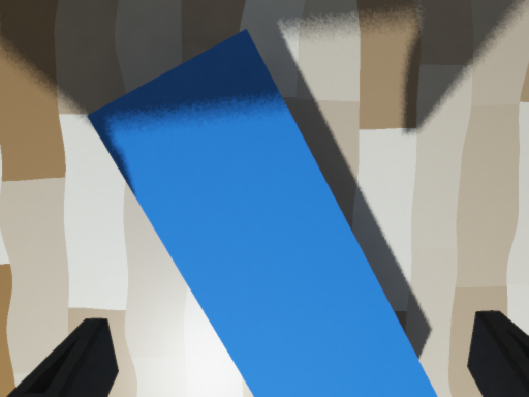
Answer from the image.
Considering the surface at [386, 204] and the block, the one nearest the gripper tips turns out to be the block.
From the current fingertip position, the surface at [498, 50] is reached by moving 0.095 m right, 0.064 m up and 0.122 m forward.
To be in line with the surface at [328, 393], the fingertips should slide 0.016 m right.
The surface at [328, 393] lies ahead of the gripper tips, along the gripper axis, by 0.034 m.
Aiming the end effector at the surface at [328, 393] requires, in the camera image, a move down.
